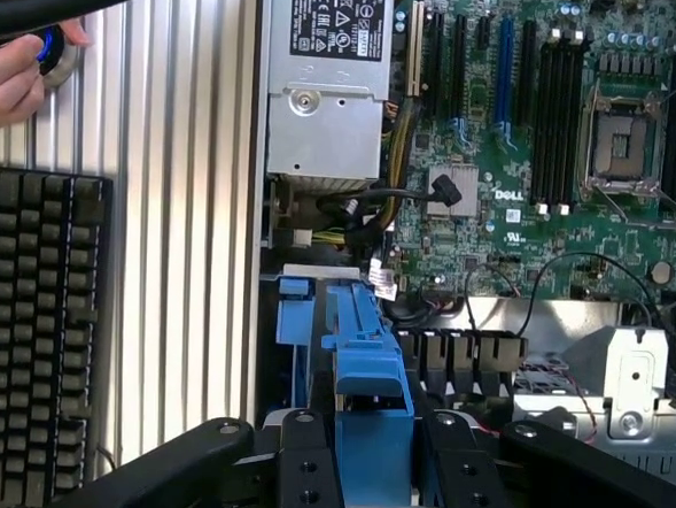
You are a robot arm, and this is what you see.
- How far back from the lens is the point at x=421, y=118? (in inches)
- Looks like 15.9 inches.
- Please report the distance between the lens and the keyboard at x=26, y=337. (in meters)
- Approximately 0.376 meters.
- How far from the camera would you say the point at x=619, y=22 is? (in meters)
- Somewhere near 0.411 meters.
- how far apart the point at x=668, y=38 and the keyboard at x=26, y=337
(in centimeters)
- Roughly 62.8 centimeters in a straight line.
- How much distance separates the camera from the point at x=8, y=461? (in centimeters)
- 38.1 centimeters from the camera.
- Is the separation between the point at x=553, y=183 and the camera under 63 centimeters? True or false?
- True
